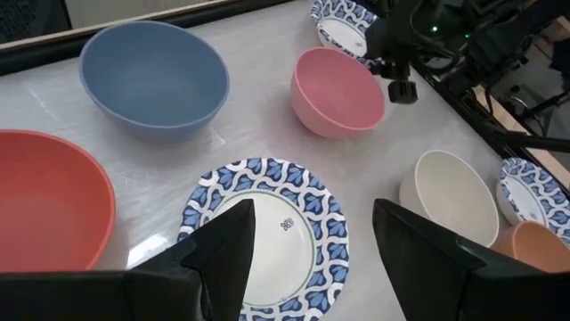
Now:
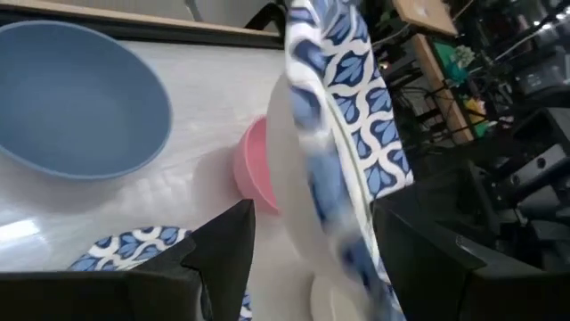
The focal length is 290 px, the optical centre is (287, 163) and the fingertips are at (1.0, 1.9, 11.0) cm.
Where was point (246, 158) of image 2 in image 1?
[300, 90]
